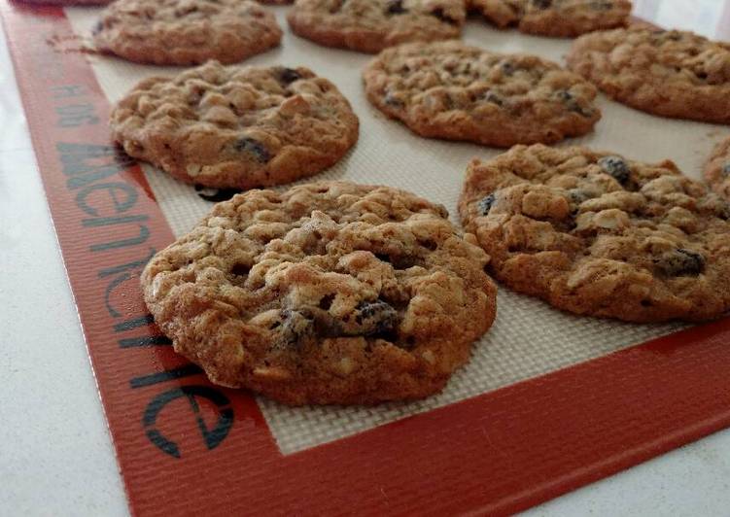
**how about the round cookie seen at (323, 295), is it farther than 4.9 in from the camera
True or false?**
True

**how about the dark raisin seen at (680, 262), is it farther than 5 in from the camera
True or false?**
True

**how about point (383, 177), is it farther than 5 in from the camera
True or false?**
True

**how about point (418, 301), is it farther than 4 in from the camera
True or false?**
True

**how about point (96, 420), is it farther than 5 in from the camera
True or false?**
True

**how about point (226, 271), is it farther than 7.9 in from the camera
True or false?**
True

